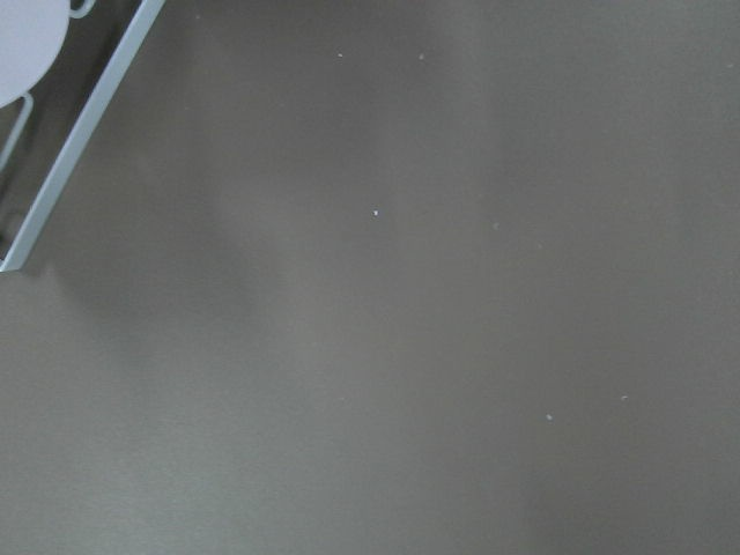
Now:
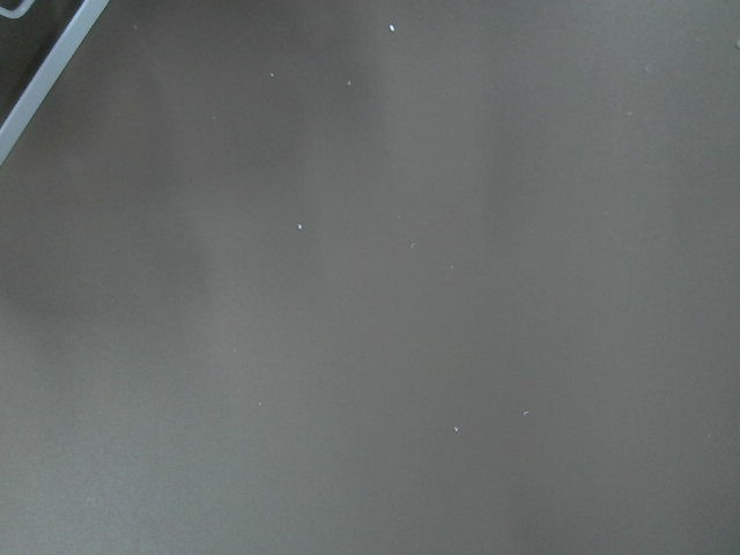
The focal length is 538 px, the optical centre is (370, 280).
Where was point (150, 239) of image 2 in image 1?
[224, 235]
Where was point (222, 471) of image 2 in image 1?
[307, 469]
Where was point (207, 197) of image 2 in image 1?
[279, 187]
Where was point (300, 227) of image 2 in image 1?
[375, 213]
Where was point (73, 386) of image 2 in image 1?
[154, 388]
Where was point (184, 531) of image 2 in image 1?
[271, 531]
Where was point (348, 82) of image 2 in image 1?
[420, 56]
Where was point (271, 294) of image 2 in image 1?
[348, 284]
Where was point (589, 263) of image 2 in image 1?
[690, 234]
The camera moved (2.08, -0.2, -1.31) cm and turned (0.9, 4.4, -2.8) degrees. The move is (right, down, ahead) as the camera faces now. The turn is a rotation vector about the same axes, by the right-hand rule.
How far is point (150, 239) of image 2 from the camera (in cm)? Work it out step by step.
Same point in image 1: (224, 235)
Lens distortion: small
Corrected for the turn = (224, 235) rotated by (-0.9, -4.4, 2.8) degrees = (181, 234)
Parallax in x = 181 - 150 = 31 px
Pixels from centre = 181 - 370 = -189 px
Depth = (focal length * move right - pixels from centre * move ahead) / parallax = (538 * 2.08 - (-189) * (-1.31)) / 31 = (1119.04 - 247.59) / 31 = 871.45 / 31 = 28.1 cm
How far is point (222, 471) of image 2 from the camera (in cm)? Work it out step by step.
Same point in image 1: (307, 469)
Lens distortion: small
Corrected for the turn = (307, 469) rotated by (-0.9, -4.4, 2.8) degrees = (255, 477)
Parallax in x = 255 - 222 = 33 px
Pixels from centre = 255 - 370 = -115 px
Depth = (focal length * move right - pixels from centre * move ahead) / parallax = (538 * 2.08 - (-115) * (-1.31)) / 33 = (1119.04 - 150.65) / 33 = 968.39 / 33 = 29.3 cm
